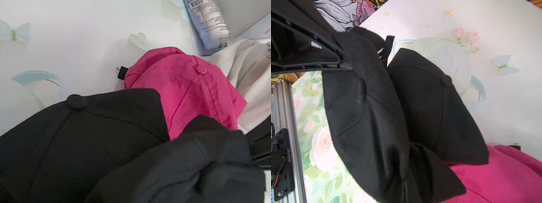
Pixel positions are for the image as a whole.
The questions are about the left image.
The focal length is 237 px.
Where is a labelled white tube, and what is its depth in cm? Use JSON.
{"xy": [207, 19], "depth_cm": 49.1}
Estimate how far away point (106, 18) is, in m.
0.40
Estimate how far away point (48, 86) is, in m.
0.30
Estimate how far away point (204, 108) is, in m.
0.31
